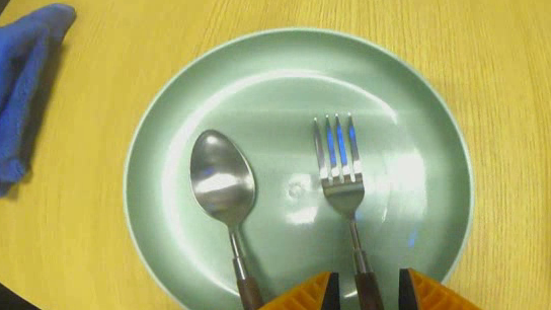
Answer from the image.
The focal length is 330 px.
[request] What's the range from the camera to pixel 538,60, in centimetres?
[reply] ~19.2 cm
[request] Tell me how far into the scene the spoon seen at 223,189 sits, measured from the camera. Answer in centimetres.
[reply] ~18.5 cm
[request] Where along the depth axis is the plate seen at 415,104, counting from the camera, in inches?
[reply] ~7.1 in
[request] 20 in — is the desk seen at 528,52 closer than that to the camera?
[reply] Yep
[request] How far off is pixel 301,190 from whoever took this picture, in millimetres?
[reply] ~187 mm
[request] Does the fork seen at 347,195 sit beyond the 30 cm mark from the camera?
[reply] Nope
